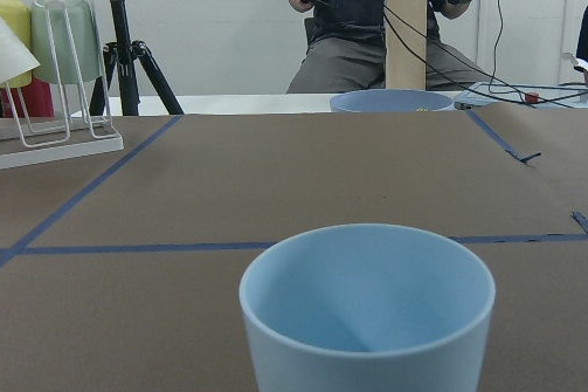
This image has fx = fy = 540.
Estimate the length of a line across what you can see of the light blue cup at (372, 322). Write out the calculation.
Actual span ≈ 6.9 cm
Edges: (244, 322), (490, 322)
Span in pixels = 490 - 244 = 246 px
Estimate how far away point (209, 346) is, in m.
0.273
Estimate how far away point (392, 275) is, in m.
0.202
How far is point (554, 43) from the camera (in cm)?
269.4
